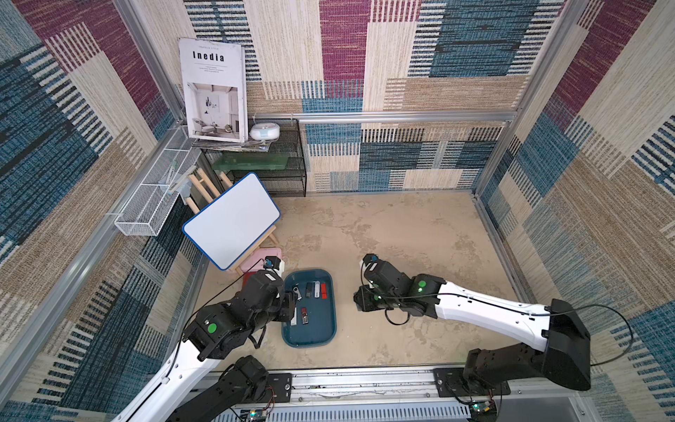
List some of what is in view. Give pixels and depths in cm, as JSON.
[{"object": "red usb flash drive", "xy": [325, 295], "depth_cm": 91.1}, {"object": "white lavender usb drive", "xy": [317, 286], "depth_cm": 93.9}, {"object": "black wire mesh shelf", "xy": [281, 171], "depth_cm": 117.1}, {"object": "Inedia magazine", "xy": [214, 73], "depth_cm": 77.5}, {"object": "wooden easel stand", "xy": [211, 190], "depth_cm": 83.8}, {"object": "teal plastic storage tray", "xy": [320, 331], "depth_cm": 83.7}]
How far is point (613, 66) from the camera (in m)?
0.639
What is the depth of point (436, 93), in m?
0.916
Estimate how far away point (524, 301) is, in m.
0.938
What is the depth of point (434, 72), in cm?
86.1
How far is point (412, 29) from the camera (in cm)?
76.3
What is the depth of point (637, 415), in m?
0.618
